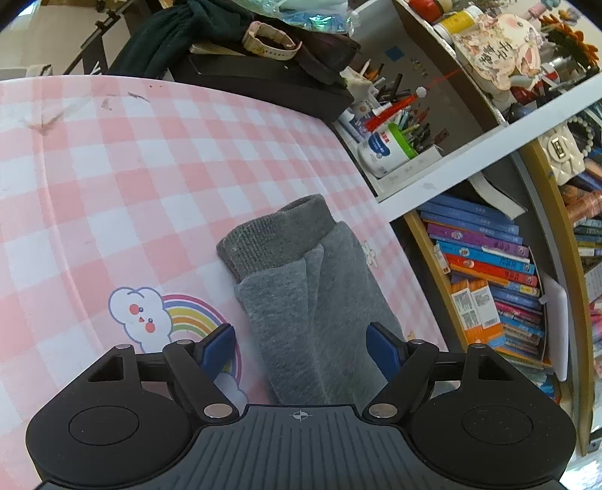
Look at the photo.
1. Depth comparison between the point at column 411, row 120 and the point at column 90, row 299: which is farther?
It would be the point at column 411, row 120.
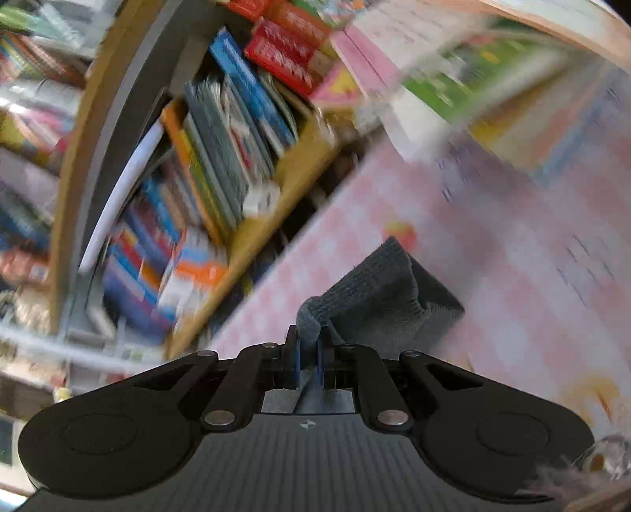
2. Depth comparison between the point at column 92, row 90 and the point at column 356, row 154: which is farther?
It would be the point at column 356, row 154.
